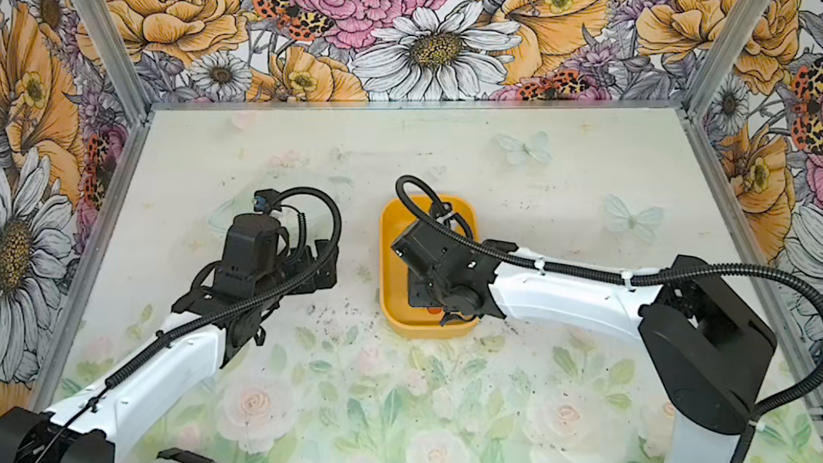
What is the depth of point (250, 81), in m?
1.240
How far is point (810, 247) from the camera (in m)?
0.947
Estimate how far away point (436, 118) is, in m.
1.237
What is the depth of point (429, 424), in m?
0.831
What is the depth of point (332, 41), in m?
1.154
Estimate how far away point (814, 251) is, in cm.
93.7
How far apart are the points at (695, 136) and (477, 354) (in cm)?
70.8
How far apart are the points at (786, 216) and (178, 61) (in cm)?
117.0
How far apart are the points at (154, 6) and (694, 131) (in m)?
1.132
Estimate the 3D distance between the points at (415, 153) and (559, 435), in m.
0.559
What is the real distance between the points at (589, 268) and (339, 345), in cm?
48.2
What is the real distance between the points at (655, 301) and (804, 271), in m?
0.640
